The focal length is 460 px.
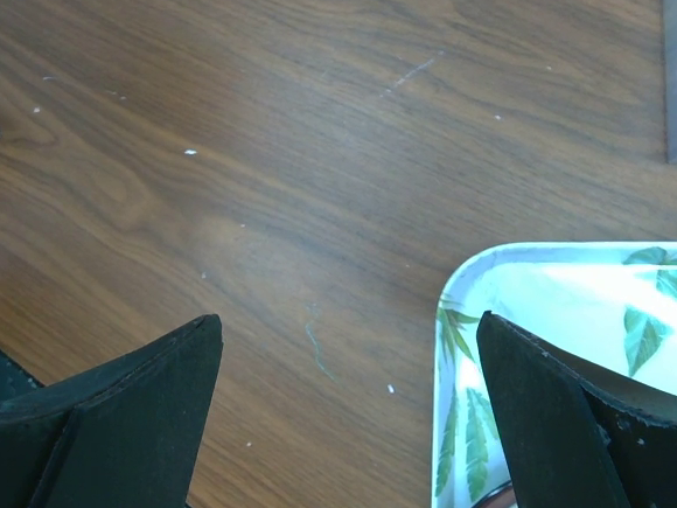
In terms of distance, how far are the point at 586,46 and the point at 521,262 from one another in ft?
0.405

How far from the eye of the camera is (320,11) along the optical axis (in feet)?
0.979

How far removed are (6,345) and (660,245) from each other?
0.477 m

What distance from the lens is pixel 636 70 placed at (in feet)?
0.790

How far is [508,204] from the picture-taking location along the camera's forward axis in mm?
262

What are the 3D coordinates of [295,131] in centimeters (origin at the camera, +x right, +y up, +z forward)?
(-2.8, 8.0, 30.4)

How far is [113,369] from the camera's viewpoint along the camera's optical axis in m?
0.097

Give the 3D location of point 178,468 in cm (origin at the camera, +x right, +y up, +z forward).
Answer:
(-4.0, -5.3, 11.2)

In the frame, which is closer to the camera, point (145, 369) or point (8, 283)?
point (145, 369)

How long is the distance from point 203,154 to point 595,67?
25.0 cm

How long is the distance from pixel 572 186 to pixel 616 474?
0.705ft

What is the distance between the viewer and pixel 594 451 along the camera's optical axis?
7.4 centimetres

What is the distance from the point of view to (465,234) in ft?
0.885

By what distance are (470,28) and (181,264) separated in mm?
244

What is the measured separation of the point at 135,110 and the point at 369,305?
226 millimetres

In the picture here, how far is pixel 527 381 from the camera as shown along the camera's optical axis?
104 mm

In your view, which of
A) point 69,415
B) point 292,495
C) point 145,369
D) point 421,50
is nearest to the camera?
point 69,415

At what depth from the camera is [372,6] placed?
287 mm

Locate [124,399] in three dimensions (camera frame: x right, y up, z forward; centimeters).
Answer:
(-4.1, -2.8, 8.7)

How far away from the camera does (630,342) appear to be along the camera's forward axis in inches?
9.33

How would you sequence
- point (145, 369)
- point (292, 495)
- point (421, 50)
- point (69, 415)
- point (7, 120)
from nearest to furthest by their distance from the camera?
point (69, 415)
point (145, 369)
point (421, 50)
point (292, 495)
point (7, 120)

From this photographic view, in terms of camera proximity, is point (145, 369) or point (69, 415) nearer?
point (69, 415)

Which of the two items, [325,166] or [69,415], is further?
[325,166]
